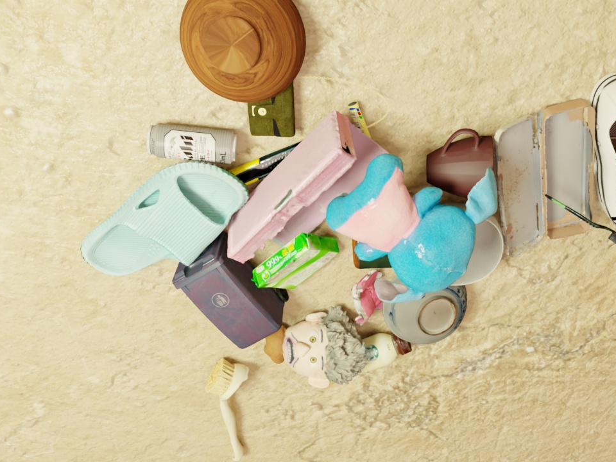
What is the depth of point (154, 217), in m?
0.761
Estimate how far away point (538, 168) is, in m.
0.822
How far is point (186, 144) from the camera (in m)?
0.737
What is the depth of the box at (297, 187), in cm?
79.2
